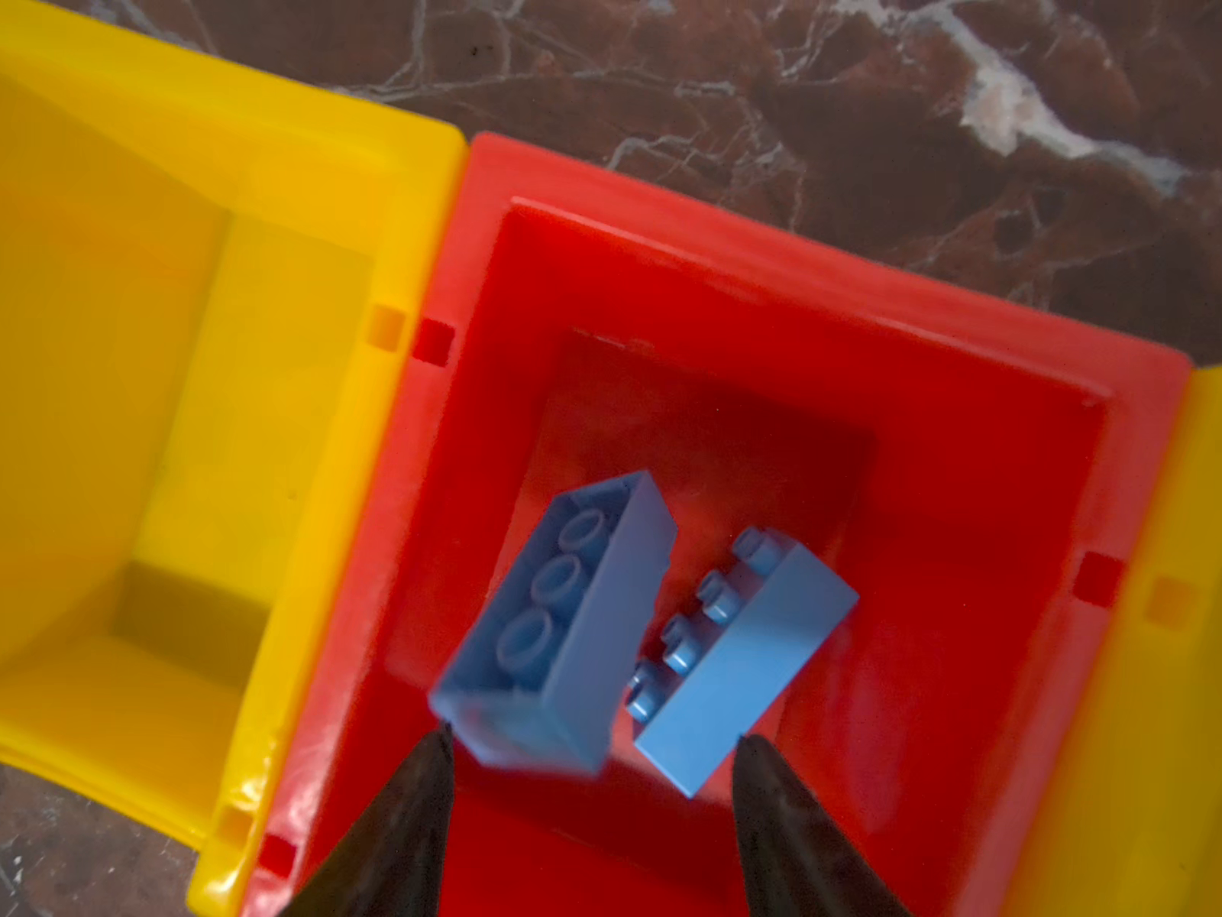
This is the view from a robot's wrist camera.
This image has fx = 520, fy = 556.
The vertical direction in the picture that takes the yellow bin at (158, 227) to the blue lego at (769, 613) is down.
If the yellow bin at (158, 227) were picked up and set down at the blue lego at (769, 613), it would have traveled across the image to the right.
